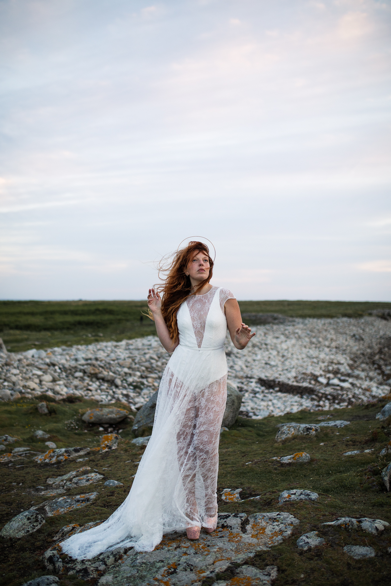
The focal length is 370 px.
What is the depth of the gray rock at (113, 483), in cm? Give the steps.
Edges: (103, 484), (122, 483)
Real span ≈ 27.3 cm
Span in pixels = √((122 − 103)² + (484 − 483)²) = 19 px
Depth = focal length × real span ÷ span in pixels = 370 × 27.3 ÷ 19 = 531.6 cm
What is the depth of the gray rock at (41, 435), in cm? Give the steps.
Edges: (34, 431), (49, 437)
Real span ≈ 35.3 cm
Span in pixels = √((49 − 34)² + (437 − 431)²) = 16 px
Depth = focal length × real span ÷ span in pixels = 370 × 35.3 ÷ 16 = 816.3 cm
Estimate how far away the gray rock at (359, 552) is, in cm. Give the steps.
Edges: (343, 550), (375, 553)
Real span ≈ 25.6 cm
Span in pixels = √((375 − 343)² + (553 − 550)²) = 32 px
Depth = focal length × real span ÷ span in pixels = 370 × 25.6 ÷ 32 = 296.0 cm
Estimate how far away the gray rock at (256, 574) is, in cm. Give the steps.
Edges: (237, 575), (276, 576)
Real span ≈ 31.7 cm
Span in pixels = √((276 − 237)² + (576 − 575)²) = 39 px
Depth = focal length × real span ÷ span in pixels = 370 × 31.7 ÷ 39 = 300.7 cm
